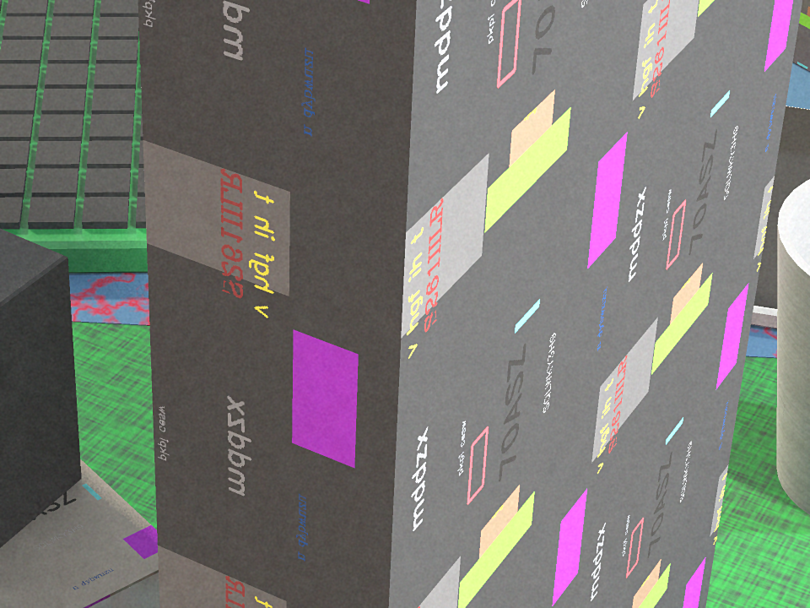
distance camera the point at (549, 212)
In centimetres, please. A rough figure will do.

44 cm

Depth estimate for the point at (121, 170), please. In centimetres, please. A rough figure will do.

83 cm

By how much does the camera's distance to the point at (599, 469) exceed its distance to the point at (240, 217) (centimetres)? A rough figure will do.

13 cm

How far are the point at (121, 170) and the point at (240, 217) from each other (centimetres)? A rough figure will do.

44 cm

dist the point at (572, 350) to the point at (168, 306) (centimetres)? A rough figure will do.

10 cm

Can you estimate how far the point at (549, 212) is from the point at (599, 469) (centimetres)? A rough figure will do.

10 cm

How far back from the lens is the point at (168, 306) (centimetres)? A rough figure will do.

42 cm

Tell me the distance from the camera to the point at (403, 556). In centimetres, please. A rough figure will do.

43 cm

